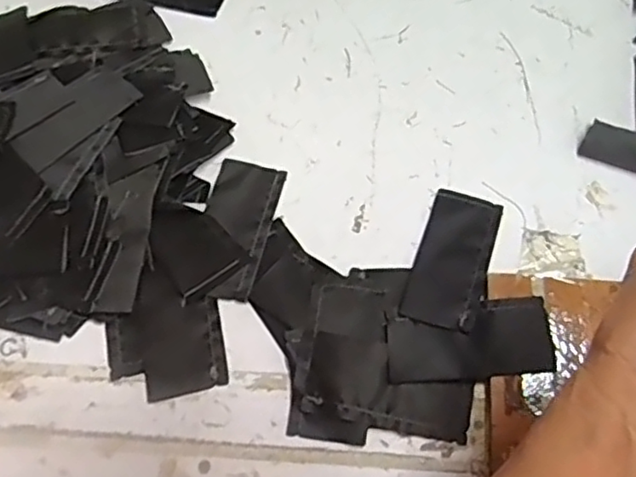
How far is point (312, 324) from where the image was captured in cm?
48.7

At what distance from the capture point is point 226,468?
1.505 ft

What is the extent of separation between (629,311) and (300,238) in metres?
0.300

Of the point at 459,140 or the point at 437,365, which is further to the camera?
the point at 459,140

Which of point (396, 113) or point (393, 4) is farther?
point (393, 4)

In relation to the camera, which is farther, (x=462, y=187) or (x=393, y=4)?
(x=393, y=4)

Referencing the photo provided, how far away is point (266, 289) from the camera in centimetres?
50.8

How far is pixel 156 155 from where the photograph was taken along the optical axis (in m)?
0.540

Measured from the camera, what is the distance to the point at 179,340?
0.498 meters

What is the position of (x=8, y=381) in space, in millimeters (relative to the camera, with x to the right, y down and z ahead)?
(-212, 97, 497)

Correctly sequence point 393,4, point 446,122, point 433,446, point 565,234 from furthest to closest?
point 393,4
point 446,122
point 565,234
point 433,446

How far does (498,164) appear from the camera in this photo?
0.545 m

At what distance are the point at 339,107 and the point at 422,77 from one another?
84 millimetres

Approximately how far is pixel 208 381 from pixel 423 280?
0.558 feet

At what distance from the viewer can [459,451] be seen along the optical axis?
45.1cm

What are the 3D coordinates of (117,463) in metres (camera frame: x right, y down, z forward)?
(-0.129, 0.146, 0.467)

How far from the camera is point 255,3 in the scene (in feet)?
2.111

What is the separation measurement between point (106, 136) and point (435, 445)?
0.340m

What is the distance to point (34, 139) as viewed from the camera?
0.532 m

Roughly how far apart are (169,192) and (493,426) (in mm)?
298

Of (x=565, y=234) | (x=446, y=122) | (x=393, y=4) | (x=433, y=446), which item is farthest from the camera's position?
(x=393, y=4)

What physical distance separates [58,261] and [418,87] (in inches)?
12.87

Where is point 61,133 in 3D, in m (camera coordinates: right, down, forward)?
(-0.198, -0.084, 0.537)
